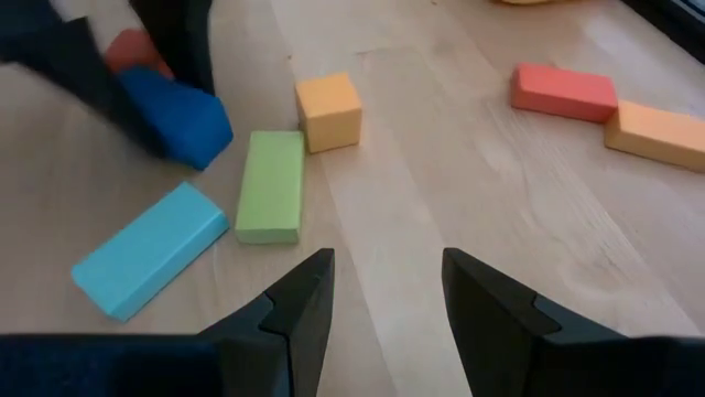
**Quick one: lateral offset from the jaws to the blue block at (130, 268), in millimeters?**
From here, 105 millimeters left.

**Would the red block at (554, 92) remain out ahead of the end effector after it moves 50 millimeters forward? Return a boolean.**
True

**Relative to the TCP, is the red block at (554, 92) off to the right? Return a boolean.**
True

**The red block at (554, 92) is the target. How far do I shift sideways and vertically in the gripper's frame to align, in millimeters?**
Shift 114 millimeters right and 41 millimeters up.

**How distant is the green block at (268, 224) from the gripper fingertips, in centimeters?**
Approximately 7.5 centimeters.

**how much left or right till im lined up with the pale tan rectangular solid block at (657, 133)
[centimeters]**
16.4 centimeters right, approximately.

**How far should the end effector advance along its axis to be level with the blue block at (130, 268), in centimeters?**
That'd be 3.5 centimeters.

